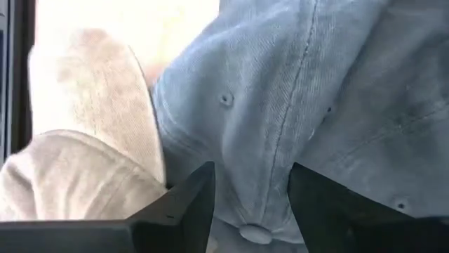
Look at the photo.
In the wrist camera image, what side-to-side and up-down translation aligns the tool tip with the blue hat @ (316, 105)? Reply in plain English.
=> To point right at the blue hat @ (316, 105), I need to shift 29 mm right and 32 mm up.
